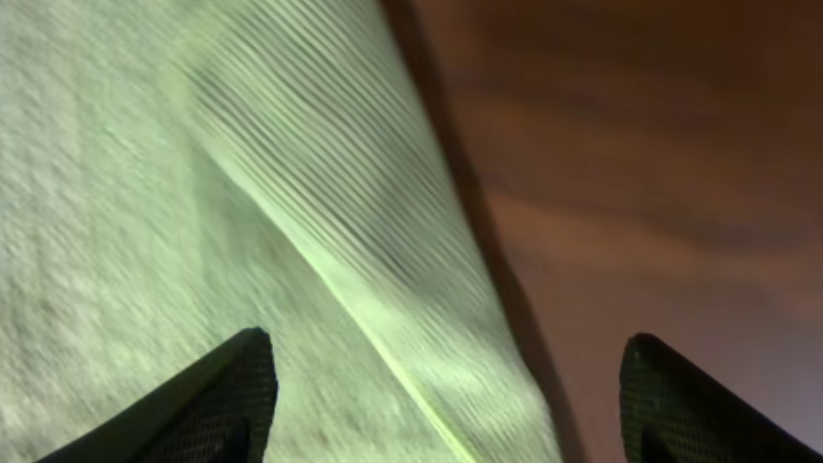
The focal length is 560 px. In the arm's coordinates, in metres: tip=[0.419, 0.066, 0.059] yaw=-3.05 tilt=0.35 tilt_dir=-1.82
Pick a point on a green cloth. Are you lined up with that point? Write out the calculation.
Green cloth: pixel (175, 183)
Where the gripper would land: (415, 267)
Error right in the image ≈ -0.066 m
Error up in the image ≈ 0.025 m
Image right, in the arm's axes = (cos(yaw), sin(yaw)) = (cos(-3.05), sin(-3.05)) = (-0.996, -0.091)
Image up, in the arm's axes = (-sin(yaw), cos(yaw)) = (0.091, -0.996)
Move = error right × image right + error up × image up = -0.066 × (-0.996, -0.091) + 0.025 × (0.091, -0.996) = (0.068, -0.019) m
Target = tip + move = (0.419, 0.066) + (0.068, -0.019) = (0.487, 0.047) m
Length of the move = √(0.068² + (-0.019)²) = 0.071 m
Lined up (within 0.02 m)? 0.071 ≥ 0.02, so no
